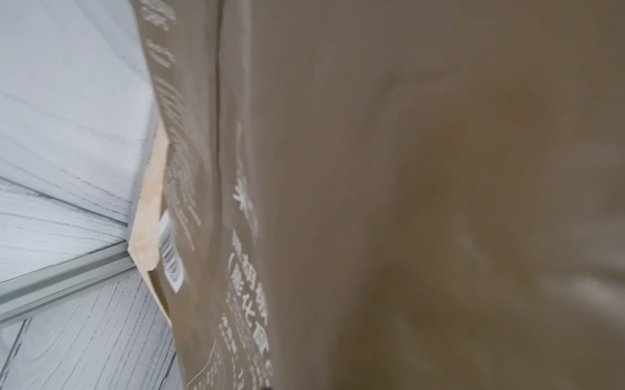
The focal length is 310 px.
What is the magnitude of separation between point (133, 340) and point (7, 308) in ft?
0.394

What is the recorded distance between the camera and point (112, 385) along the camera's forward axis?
274 mm

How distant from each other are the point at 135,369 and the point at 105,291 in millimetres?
89

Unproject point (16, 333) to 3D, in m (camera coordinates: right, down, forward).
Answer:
(-0.291, 0.126, 0.255)

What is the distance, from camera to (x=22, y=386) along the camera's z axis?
23.9 centimetres

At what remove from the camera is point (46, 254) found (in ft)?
0.888

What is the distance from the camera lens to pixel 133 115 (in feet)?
0.750

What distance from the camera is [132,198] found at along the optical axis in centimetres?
30.1

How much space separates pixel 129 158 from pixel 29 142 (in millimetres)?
77

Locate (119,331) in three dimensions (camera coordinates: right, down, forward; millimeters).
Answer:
(-211, 140, 301)

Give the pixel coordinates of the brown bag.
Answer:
(442, 170)

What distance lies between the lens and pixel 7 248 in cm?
23.3

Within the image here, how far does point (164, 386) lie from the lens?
0.966ft

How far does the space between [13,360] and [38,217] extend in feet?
0.449

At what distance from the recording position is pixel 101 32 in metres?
0.174
